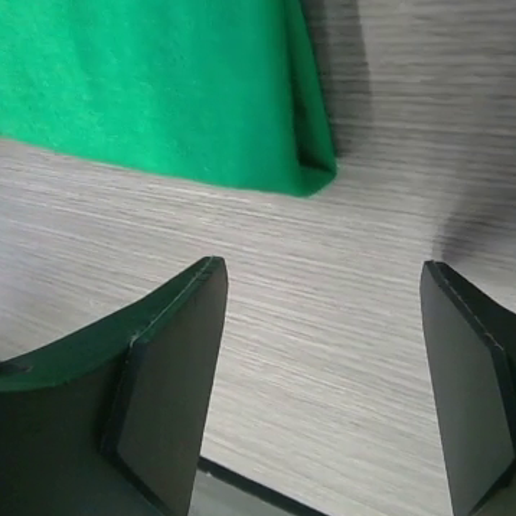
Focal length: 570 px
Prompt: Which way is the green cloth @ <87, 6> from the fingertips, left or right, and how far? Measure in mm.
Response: Left 58 mm

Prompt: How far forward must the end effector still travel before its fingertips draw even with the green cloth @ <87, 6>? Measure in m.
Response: 0.044 m

